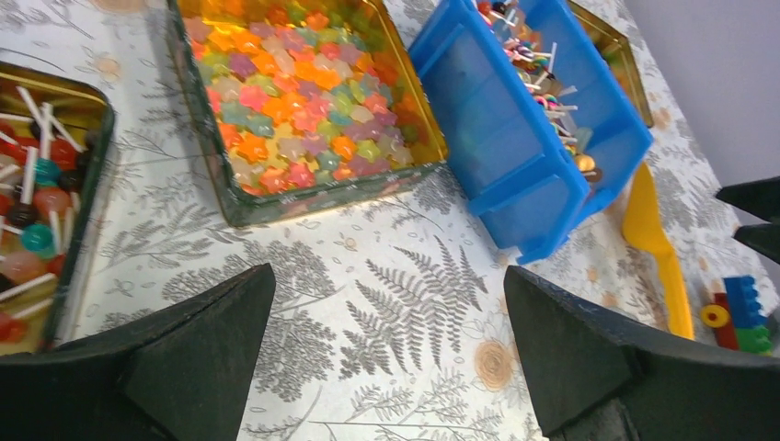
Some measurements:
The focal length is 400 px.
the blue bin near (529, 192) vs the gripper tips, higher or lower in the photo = higher
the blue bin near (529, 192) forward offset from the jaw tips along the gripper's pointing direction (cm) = 14.0
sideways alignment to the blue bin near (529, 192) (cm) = right 11.1
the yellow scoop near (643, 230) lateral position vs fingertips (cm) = right 29.9
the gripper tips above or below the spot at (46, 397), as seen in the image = above
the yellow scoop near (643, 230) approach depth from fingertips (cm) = 21.2
